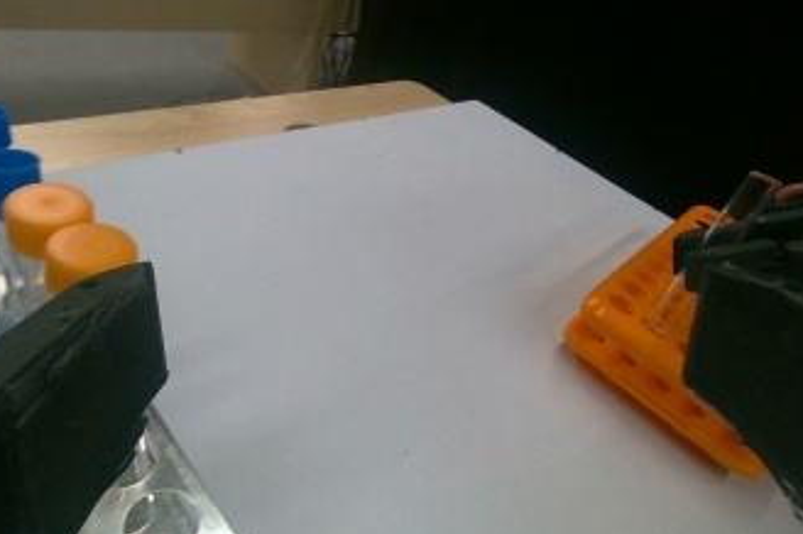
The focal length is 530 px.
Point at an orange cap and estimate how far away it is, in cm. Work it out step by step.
Position in the image: (91, 248)
Opposite edges: (44, 267), (126, 234)
Span in the image = sqrt((126 - 44)^2 + (267 - 234)^2) = 88 px
Actual span ≈ 2.0 cm
Distance from the camera = focal length * actual span / span in the image = 530 * 2.0 / 88 = 12.0 cm
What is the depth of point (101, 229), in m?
0.135
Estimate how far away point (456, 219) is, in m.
0.436
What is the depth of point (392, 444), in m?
0.261
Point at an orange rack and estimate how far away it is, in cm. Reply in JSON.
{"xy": [635, 356], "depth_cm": 30.1}
